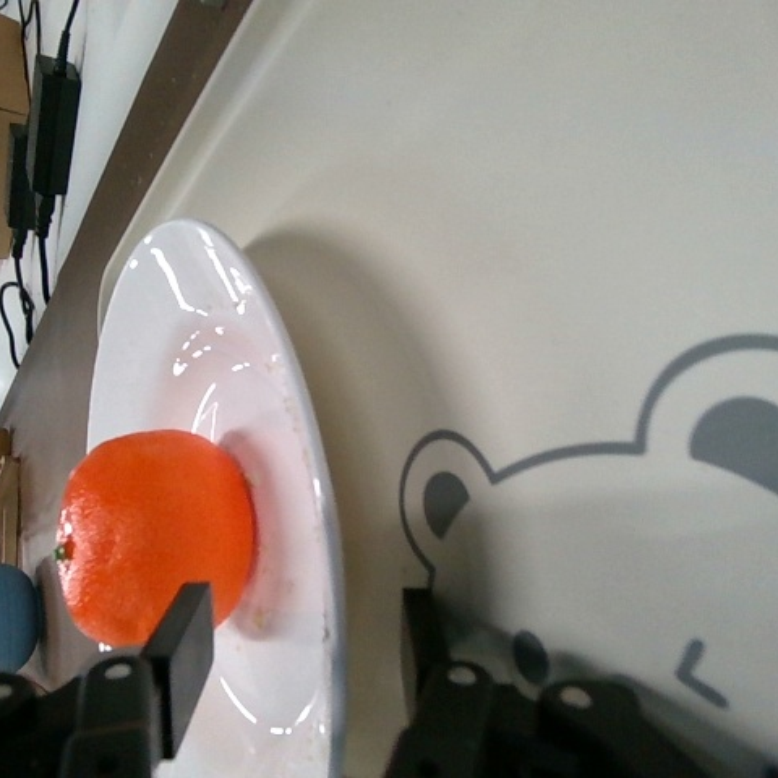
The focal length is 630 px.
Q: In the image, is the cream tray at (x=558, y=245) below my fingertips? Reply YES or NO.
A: NO
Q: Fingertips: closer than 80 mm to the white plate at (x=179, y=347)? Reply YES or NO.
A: NO
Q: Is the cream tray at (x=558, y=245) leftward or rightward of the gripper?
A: Right
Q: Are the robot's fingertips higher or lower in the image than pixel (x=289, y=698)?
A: Higher
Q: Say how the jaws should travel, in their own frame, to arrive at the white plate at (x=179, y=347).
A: 57 mm to the left, 67 mm up and 95 mm forward
